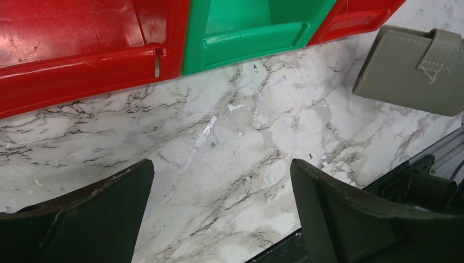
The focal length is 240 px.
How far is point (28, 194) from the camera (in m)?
0.154
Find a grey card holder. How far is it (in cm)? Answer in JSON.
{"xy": [411, 75], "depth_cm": 23.5}
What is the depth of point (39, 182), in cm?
15.6
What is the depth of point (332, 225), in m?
0.090
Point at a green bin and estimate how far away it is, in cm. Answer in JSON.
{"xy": [274, 28], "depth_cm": 17.8}
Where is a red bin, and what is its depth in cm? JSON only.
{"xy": [60, 38], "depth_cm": 14.7}
